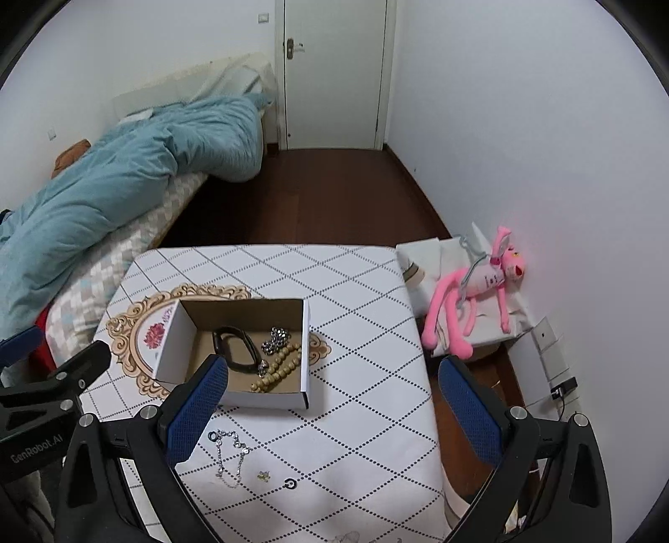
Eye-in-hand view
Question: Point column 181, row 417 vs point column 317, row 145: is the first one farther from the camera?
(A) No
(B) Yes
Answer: (A)

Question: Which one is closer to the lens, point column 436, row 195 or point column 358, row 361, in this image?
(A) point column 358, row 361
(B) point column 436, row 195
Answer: (A)

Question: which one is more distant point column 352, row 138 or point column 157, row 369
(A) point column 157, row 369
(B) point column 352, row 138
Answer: (B)

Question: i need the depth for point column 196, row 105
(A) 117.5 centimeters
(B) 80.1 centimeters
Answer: (A)

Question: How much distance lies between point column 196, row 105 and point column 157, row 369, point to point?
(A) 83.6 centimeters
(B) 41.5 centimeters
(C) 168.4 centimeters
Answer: (C)

